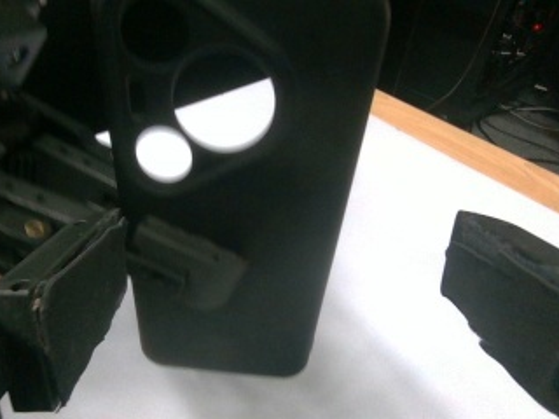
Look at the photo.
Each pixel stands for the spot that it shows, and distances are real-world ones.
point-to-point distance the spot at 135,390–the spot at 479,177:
37.6 cm.
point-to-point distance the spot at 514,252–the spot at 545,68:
222.7 cm.
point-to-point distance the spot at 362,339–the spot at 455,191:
20.2 cm.
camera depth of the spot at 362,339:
26.7 cm.
